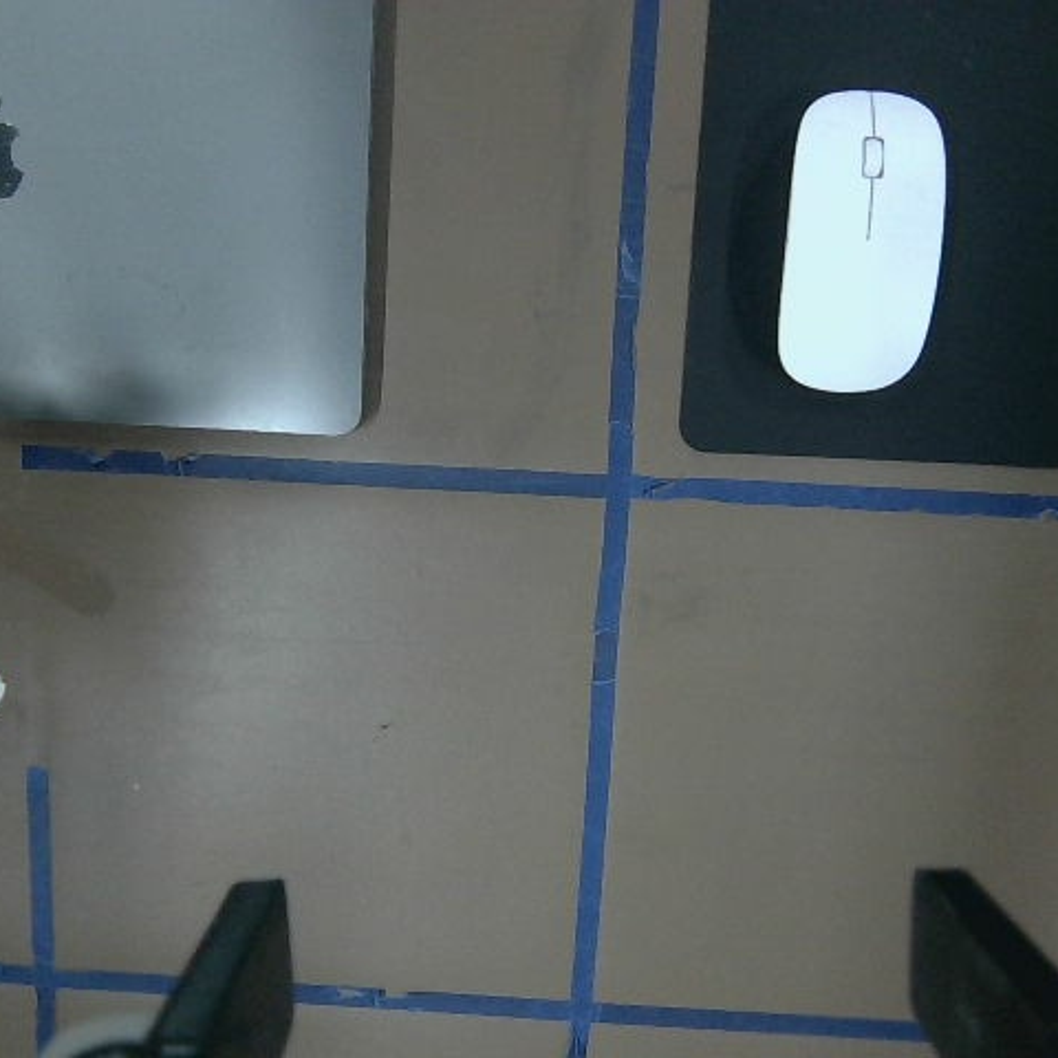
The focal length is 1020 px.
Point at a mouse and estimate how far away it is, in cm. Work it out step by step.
Pixel: (862, 247)
Endpoints: (849, 394), (878, 91)
Apparent span = sqrt((878 - 849)^2 + (394 - 91)^2) = 304 px
Actual span: about 11.3 cm
Distance = focal length * actual span / apparent span = 1020 * 11.3 / 304 = 37.9 cm
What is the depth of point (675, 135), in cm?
40.1
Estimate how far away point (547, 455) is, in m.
0.422
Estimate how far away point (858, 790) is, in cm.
44.2
